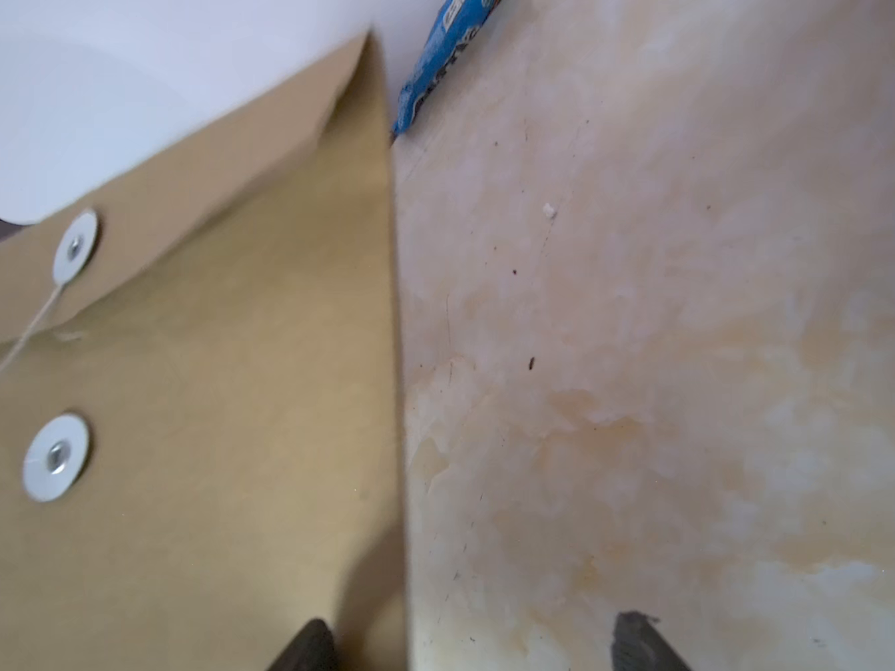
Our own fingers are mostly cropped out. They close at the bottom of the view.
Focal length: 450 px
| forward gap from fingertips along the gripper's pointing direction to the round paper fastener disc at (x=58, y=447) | 5.4 cm |
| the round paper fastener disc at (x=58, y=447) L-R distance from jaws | 13.1 cm to the left |
